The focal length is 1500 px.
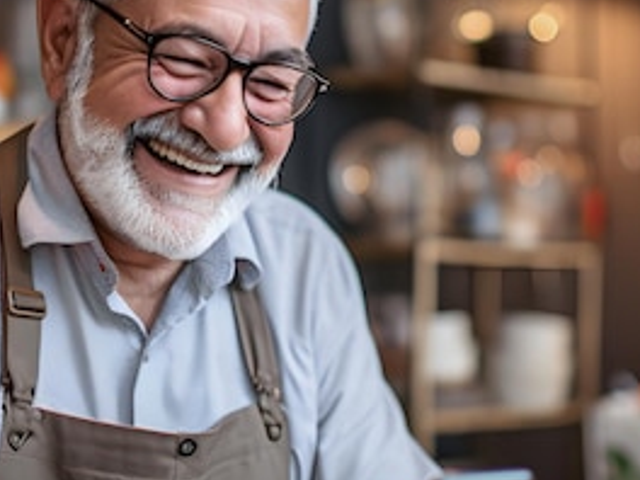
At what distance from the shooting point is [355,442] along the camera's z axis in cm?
174

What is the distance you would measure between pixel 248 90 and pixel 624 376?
9.81ft

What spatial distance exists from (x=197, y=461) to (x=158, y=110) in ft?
1.17

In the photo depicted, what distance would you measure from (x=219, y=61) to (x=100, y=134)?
151mm

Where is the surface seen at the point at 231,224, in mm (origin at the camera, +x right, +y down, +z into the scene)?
(-96, -17, 1633)

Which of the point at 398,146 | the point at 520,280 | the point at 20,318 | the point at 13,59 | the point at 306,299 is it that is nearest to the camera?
the point at 20,318

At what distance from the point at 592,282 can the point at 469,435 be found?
0.57 metres

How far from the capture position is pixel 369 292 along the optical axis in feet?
12.9

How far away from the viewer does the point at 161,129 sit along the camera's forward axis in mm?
1535

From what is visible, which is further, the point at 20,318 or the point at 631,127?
the point at 631,127

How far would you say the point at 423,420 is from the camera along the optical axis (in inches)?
145

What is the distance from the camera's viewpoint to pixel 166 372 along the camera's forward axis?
5.26ft

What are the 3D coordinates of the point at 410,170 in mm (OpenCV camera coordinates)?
(229, -174, 3809)

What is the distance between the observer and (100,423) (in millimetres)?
1446

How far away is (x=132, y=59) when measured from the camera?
1520 millimetres

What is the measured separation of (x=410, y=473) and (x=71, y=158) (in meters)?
0.55

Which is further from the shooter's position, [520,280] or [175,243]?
[520,280]

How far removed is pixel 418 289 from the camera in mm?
3725

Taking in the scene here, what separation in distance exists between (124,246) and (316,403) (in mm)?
300

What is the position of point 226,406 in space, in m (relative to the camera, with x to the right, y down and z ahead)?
(-0.10, 0.18, 1.63)

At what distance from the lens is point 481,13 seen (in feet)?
13.9

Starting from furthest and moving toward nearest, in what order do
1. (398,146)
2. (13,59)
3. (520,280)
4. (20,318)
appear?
(520,280)
(398,146)
(13,59)
(20,318)
